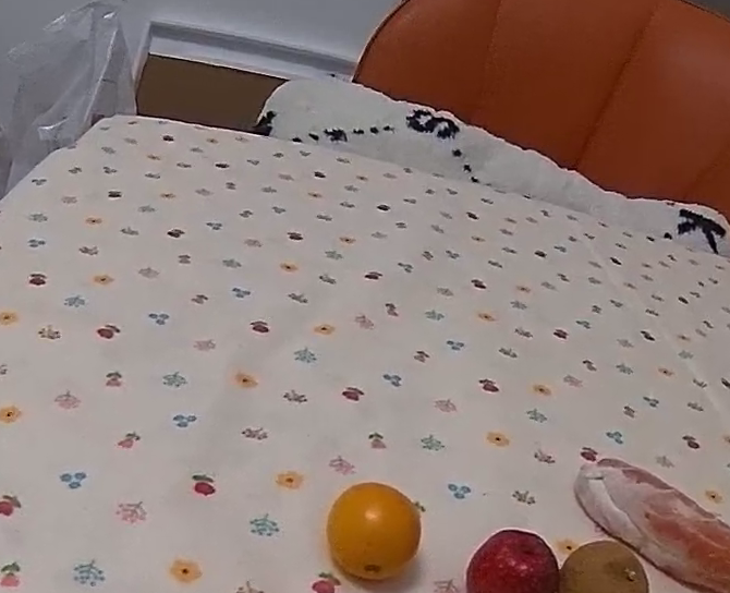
How far away from the viewer does point (x=128, y=136) sit? [mm]
438 millimetres
Judging from the image, how far is point (x=49, y=202) from point (x=67, y=536)? [mm]
198 millimetres
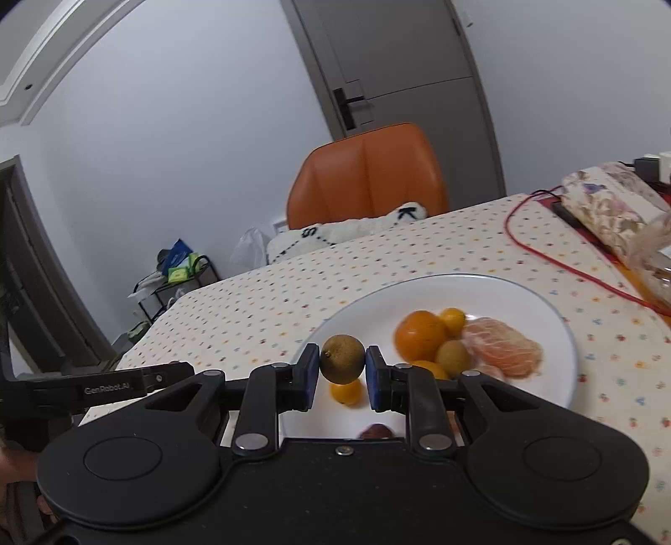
How far away from the viewer does point (x=176, y=120) sit? [mm]
1510 millimetres
Judging from the image, how far is point (x=211, y=146) from point (x=547, y=48)? [mm]
1727 millimetres
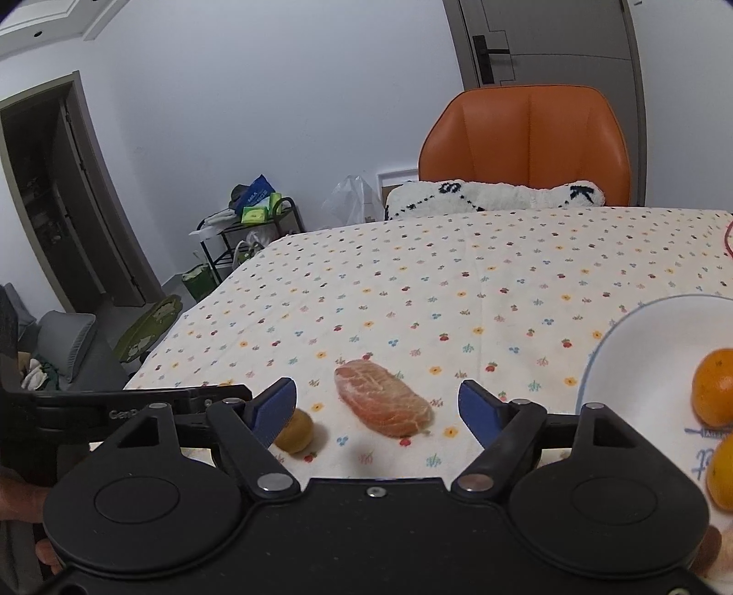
How far away from the viewer does point (x=206, y=236) sit? [mm]
1822 millimetres
Judging from the image, how far is point (x=141, y=233) from point (x=206, y=236)? [mm]
878 millimetres
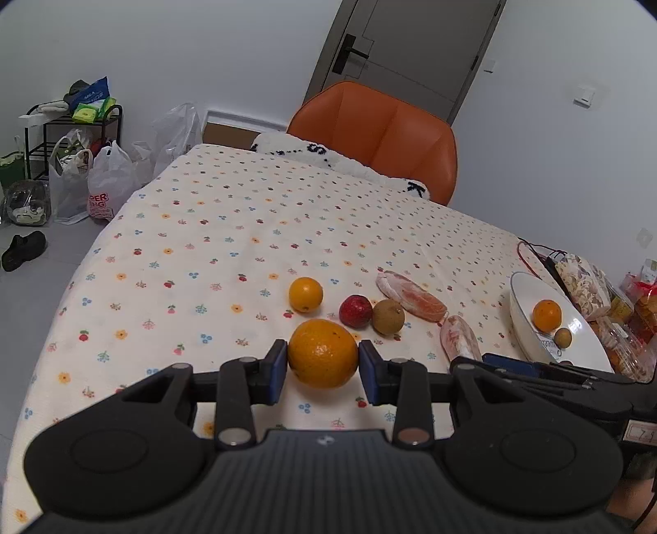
How far away from the viewer does point (x=379, y=177) sit? [mm]
766 millimetres
Judging from the image, how far is point (x=379, y=177) from point (x=157, y=201)? [mm]
614 millimetres
